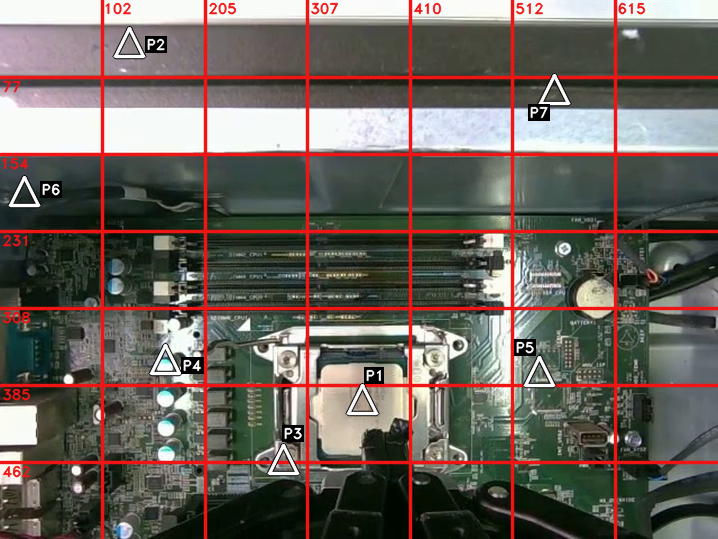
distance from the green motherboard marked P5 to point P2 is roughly 21.5 cm
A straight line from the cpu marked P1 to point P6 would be 15.8 cm long.
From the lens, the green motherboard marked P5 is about 22.0 cm away.
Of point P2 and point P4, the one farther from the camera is point P4.
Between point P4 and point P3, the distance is 7.3 cm.
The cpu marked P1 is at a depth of 21.0 cm.
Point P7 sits 6.7 cm from the camera.
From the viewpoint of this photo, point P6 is 15.4 cm away.
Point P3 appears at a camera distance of 21.3 cm.
